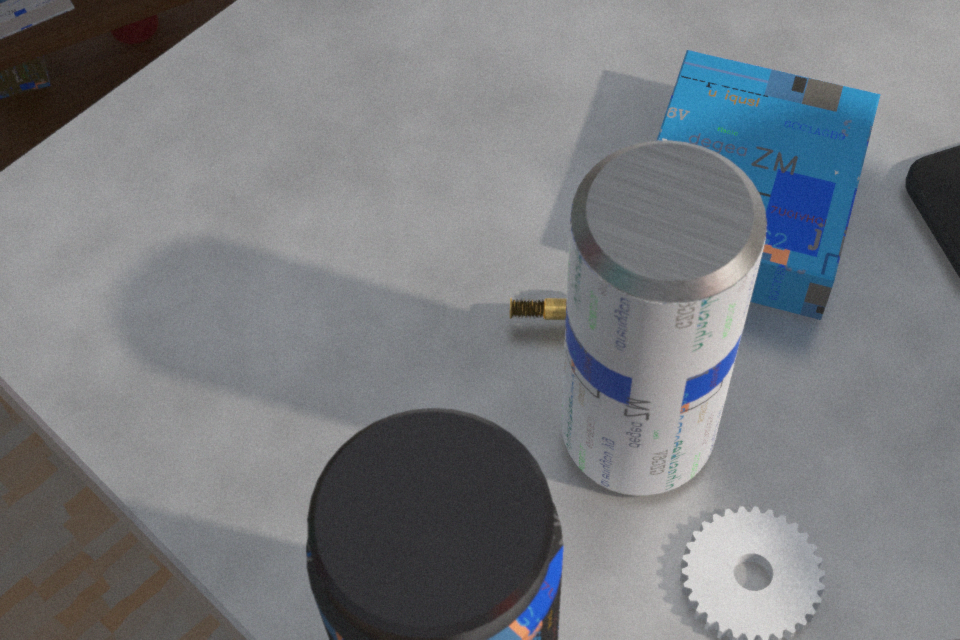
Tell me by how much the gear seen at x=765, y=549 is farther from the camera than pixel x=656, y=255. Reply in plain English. The distance from the camera to the gear seen at x=765, y=549 minus the distance to pixel x=656, y=255 comes out to 92 millimetres.
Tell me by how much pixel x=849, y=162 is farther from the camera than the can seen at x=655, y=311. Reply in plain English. The distance from the camera to pixel x=849, y=162 minus the distance to the can seen at x=655, y=311 comes out to 141 millimetres.
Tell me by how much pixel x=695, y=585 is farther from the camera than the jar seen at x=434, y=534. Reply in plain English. The distance from the camera to pixel x=695, y=585 minus the distance to the jar seen at x=434, y=534 comes out to 126 millimetres.
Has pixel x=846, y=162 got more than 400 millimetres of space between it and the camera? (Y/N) Y
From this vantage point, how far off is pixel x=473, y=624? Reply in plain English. The scene depth at pixel x=473, y=624 is 342 millimetres.
